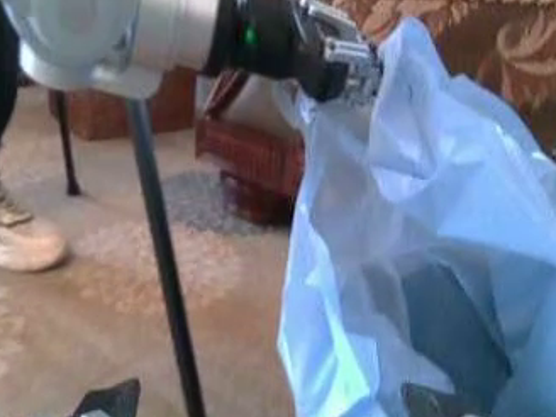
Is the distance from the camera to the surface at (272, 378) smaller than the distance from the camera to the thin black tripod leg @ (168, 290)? nope
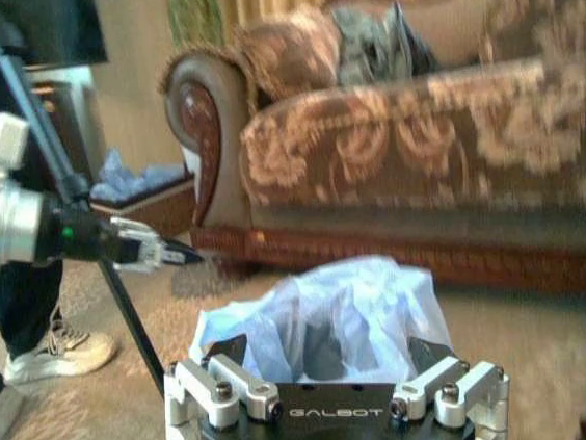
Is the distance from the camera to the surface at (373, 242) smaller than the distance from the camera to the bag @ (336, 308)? nope
